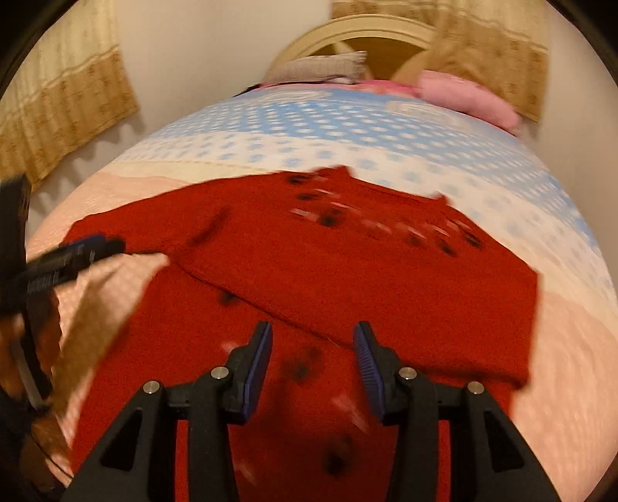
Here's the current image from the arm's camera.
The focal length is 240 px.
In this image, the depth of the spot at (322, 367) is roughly 15.0 centimeters.
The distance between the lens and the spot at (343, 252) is 21.9 centimeters.
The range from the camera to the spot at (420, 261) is 21.0 centimeters.
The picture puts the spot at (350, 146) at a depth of 39.7 centimeters.
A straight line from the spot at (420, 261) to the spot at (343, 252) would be 7.5 centimeters long.
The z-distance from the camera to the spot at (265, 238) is 23.7 centimeters.
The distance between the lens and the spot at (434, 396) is 6.1 centimeters.
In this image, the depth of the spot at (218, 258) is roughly 21.9 centimeters.
